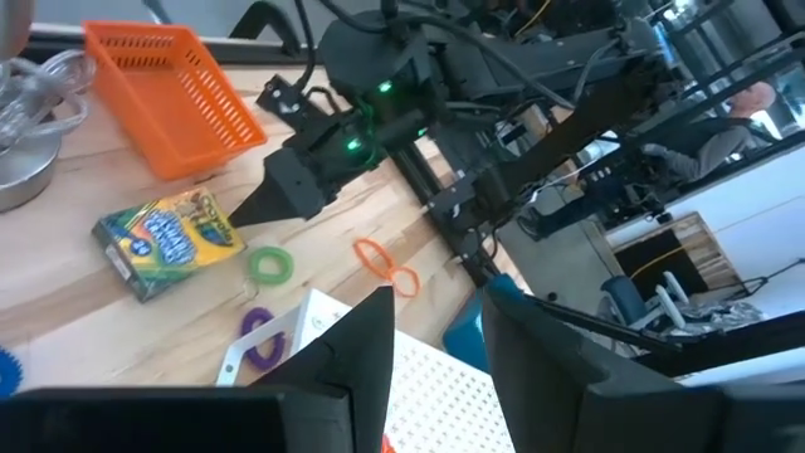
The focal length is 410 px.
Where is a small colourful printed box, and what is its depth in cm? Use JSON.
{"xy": [169, 237], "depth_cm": 35.1}
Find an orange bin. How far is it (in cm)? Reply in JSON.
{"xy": [166, 92], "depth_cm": 44.7}
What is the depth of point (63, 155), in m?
0.346
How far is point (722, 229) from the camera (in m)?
3.930
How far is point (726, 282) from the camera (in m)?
3.944
